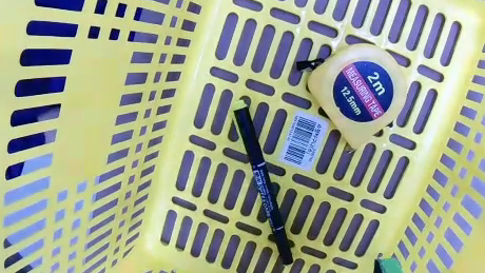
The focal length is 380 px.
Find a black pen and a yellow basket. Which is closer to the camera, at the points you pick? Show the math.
Black pen: at (243, 116), depth ≈ 26.5 cm
Yellow basket: at (109, 30), depth ≈ 16.2 cm
Depths: 16.2 < 26.5
Answer: yellow basket
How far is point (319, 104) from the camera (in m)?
0.264
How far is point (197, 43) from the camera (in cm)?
26.0
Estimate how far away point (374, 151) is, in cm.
26.9
